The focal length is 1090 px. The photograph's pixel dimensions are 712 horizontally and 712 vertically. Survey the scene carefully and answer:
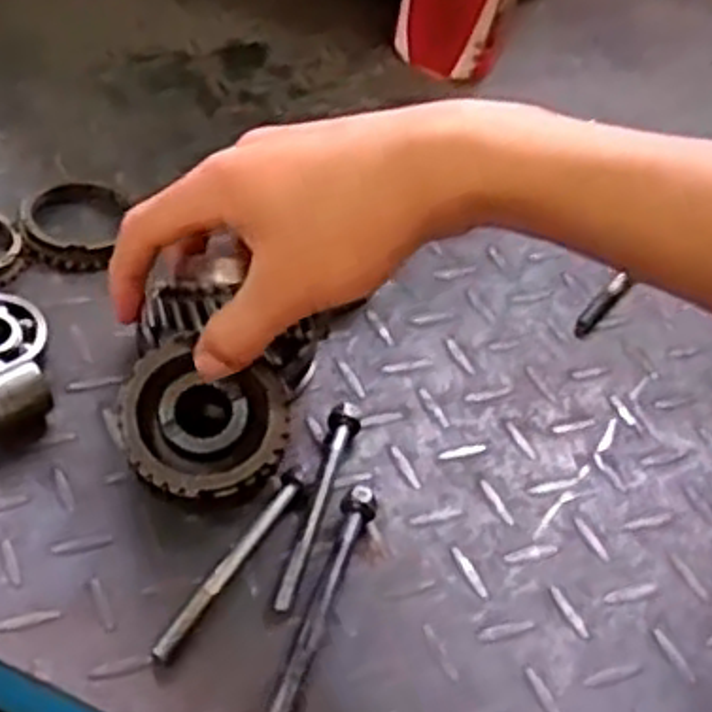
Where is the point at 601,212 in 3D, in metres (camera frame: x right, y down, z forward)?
(0.073, -0.043, 0.335)

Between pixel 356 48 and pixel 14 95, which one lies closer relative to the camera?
pixel 14 95

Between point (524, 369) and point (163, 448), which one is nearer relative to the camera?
point (163, 448)

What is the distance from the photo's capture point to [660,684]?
41.1cm

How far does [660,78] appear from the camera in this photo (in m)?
0.76

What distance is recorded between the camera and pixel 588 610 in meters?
0.43

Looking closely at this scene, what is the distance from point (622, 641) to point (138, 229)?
0.24 meters

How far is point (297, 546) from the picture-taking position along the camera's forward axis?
0.43 meters

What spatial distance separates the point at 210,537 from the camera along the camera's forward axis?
0.43 m

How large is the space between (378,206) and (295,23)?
0.42 metres

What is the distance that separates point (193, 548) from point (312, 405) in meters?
0.09

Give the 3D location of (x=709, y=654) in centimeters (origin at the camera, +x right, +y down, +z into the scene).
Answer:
(13.1, 11.1, 42.1)

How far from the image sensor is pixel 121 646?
391 millimetres

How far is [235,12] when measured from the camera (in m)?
0.74

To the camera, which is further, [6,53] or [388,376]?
[6,53]

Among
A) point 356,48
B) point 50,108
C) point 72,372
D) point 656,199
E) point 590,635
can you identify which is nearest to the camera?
point 656,199

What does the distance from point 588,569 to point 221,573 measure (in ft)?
0.47

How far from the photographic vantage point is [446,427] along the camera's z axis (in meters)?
0.49

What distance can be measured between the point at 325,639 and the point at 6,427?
16.1 centimetres

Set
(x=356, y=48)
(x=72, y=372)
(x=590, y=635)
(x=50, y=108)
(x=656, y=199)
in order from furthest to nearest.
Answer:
(x=356, y=48)
(x=50, y=108)
(x=72, y=372)
(x=590, y=635)
(x=656, y=199)

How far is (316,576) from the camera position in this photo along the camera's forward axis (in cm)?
41.6

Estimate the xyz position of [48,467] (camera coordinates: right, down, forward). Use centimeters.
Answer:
(-12.7, 4.6, 44.4)

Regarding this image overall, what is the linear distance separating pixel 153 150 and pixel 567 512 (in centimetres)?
31.1
